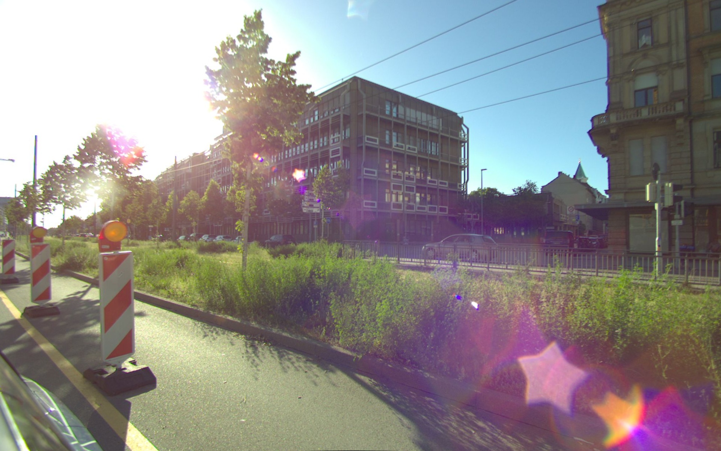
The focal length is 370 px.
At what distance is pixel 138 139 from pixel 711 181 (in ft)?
98.4

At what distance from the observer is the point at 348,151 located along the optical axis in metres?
48.3

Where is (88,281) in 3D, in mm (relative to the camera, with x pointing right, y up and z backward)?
(-7906, -1649, -11132)

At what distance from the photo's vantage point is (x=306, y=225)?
56.4 meters

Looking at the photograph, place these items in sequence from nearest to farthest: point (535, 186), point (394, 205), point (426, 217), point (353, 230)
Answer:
point (353, 230)
point (394, 205)
point (426, 217)
point (535, 186)

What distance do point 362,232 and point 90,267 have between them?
35.7 metres

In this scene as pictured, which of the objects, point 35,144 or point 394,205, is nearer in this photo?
point 35,144

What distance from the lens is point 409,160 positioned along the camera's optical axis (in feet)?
178

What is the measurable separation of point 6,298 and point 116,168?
7.53 metres

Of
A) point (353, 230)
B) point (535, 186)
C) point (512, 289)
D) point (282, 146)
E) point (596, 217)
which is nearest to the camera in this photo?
point (282, 146)

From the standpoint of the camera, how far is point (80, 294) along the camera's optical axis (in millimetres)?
8969

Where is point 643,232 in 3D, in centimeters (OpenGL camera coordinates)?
(1786, -46, -2320)

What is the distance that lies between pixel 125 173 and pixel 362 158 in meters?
34.7

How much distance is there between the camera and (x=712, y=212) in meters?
21.4

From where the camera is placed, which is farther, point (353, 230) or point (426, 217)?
point (426, 217)

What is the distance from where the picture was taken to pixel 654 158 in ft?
76.4

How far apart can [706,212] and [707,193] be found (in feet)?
13.4

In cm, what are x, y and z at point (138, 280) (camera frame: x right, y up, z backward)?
(-611, -153, -1055)

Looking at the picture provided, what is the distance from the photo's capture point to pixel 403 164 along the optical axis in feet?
169

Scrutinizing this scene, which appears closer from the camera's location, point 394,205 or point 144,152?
point 144,152

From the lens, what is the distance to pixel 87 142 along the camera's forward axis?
14143 mm

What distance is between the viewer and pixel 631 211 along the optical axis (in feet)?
77.4

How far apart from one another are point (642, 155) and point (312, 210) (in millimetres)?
27021
